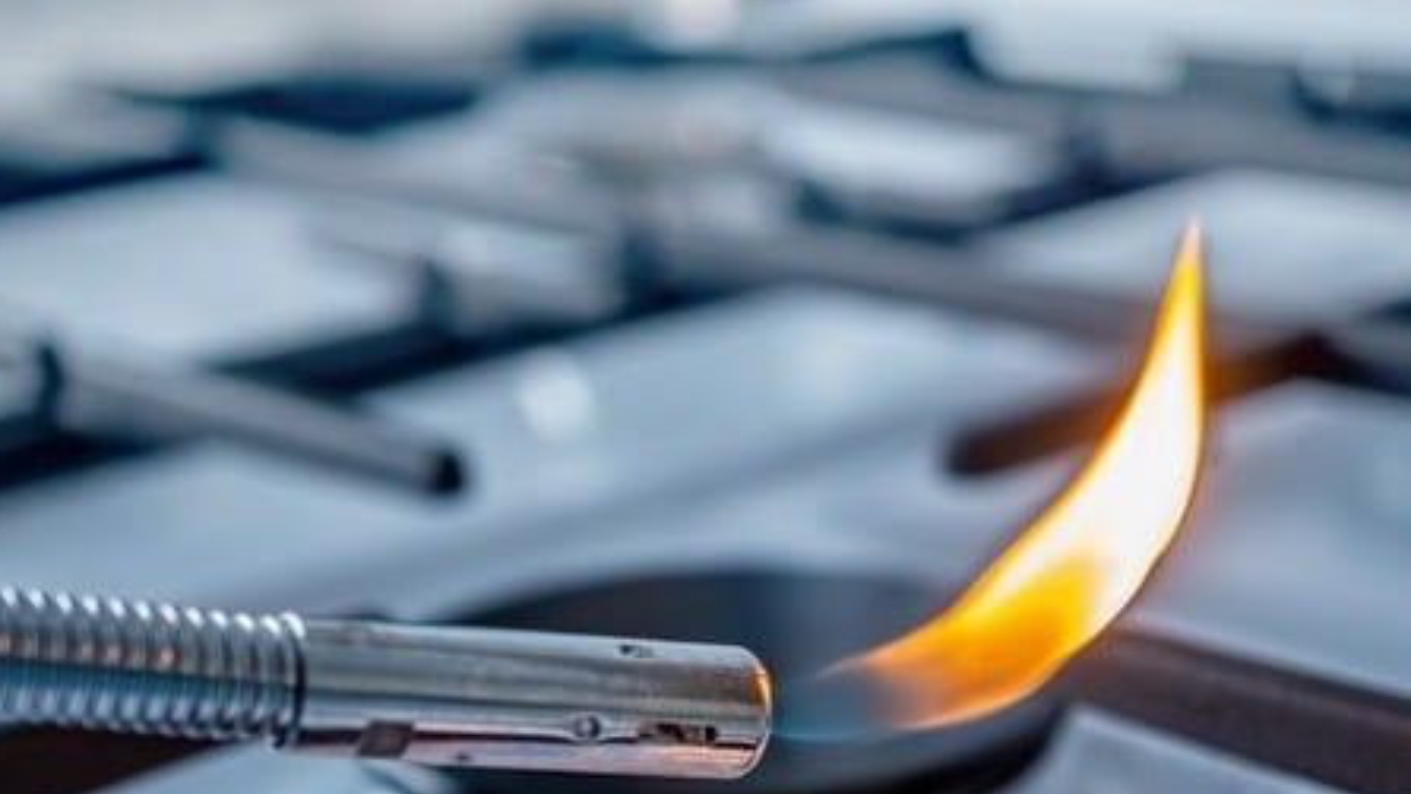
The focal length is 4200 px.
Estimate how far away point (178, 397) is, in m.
0.485
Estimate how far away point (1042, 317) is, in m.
0.521
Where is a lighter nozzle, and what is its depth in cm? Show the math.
Location: (533, 697)
Opposite edges: (305, 684), (767, 716)
Size in the image = √((767 - 305)² + (716 - 684)²) = 463 px
True size ≈ 3.7 cm
Distance = focal length · true size / size in the image = 4200 · 3.7 / 463 = 33.6 cm
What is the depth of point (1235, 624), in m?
0.484
